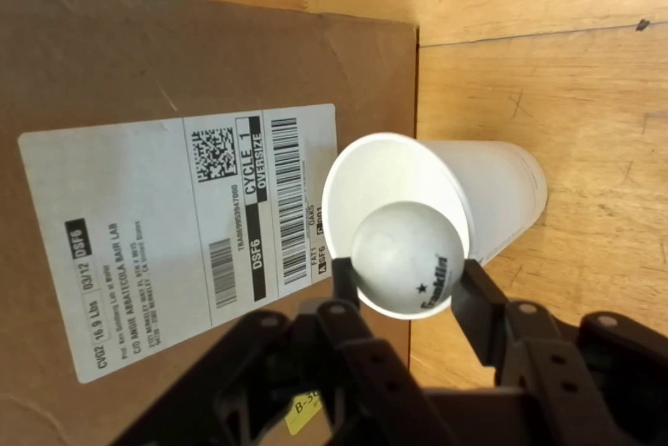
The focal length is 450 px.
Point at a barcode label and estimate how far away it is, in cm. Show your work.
Pixel: (221, 256)
Edges: (219, 240), (226, 304)
Span in the image = sqrt((226 - 219)^2 + (304 - 240)^2) = 64 px
Physical span ≈ 3.3 cm
Distance = focal length * physical span / span in the image = 450 * 3.3 / 64 = 23.2 cm
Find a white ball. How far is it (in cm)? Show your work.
Pixel: (408, 253)
Edges: (395, 203), (421, 316)
Span in the image = sqrt((421 - 395)^2 + (316 - 203)^2) = 116 px
Physical span ≈ 4.2 cm
Distance = focal length * physical span / span in the image = 450 * 4.2 / 116 = 16.3 cm
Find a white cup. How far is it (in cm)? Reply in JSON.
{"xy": [477, 178], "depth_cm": 19.5}
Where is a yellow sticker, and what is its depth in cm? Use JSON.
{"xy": [306, 404], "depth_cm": 28.6}
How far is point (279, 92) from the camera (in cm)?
22.6
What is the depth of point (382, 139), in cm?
20.3
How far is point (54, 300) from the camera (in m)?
0.173
